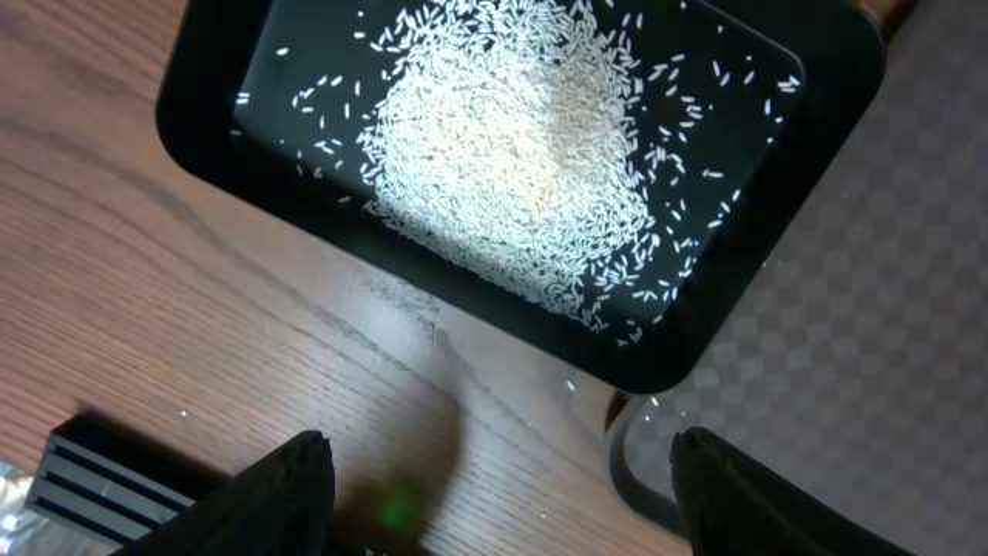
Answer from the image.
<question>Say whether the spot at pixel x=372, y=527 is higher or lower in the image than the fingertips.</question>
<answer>Lower.</answer>
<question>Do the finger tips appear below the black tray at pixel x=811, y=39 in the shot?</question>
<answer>Yes.</answer>
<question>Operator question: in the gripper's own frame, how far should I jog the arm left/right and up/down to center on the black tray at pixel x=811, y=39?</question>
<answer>Right by 14.0 centimetres and up by 7.1 centimetres.</answer>
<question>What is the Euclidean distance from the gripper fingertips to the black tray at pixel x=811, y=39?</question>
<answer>23.6 centimetres.</answer>
